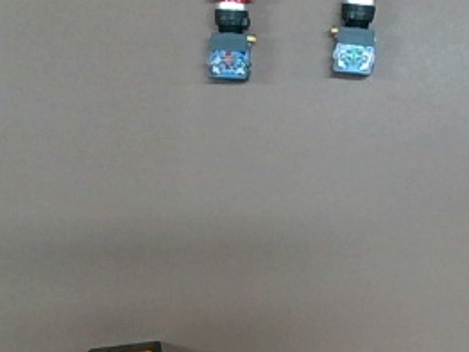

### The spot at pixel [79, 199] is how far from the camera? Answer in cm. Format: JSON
{"value_cm": 66.8}

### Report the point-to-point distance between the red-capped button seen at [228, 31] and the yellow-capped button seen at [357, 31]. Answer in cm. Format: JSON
{"value_cm": 11.2}

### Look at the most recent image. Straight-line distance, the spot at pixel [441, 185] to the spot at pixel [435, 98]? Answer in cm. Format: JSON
{"value_cm": 7.8}

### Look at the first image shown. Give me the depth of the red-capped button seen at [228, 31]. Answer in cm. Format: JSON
{"value_cm": 61.9}

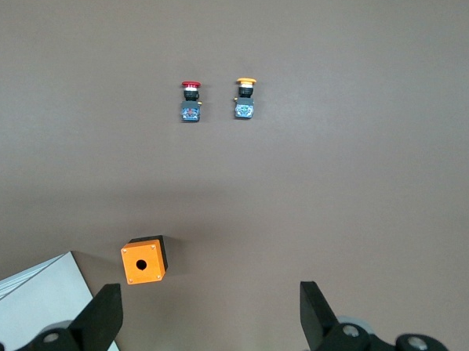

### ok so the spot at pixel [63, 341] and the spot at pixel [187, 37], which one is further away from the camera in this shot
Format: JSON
{"value": "spot at pixel [187, 37]"}

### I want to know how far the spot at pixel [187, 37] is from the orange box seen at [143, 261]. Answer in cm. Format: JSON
{"value_cm": 46.7}

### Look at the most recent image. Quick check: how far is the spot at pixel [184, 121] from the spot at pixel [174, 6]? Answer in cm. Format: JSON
{"value_cm": 23.0}

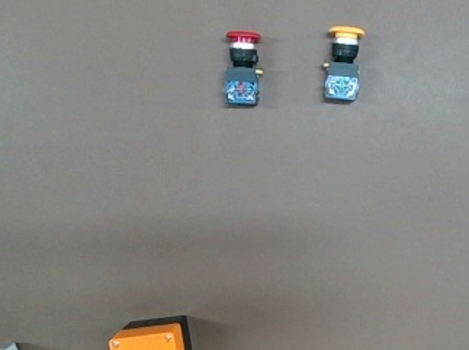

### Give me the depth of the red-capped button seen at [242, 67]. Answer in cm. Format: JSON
{"value_cm": 62.4}

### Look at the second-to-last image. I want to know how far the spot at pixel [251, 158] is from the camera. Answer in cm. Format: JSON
{"value_cm": 64.5}

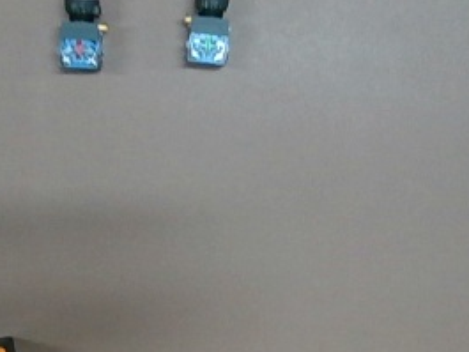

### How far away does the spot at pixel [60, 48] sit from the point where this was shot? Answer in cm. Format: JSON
{"value_cm": 58.0}

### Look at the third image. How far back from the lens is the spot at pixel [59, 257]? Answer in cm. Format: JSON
{"value_cm": 69.1}

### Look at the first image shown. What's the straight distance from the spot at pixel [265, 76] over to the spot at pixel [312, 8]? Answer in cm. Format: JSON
{"value_cm": 7.3}

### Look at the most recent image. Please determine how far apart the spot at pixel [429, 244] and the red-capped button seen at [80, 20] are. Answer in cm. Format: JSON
{"value_cm": 37.5}

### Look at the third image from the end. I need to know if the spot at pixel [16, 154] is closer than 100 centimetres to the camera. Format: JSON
{"value": true}

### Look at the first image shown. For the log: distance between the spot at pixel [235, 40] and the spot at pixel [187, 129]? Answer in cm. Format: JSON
{"value_cm": 9.5}

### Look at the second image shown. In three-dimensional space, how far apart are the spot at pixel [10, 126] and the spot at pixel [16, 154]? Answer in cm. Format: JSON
{"value_cm": 6.0}

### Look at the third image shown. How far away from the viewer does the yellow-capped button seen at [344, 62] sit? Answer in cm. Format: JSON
{"value_cm": 60.2}

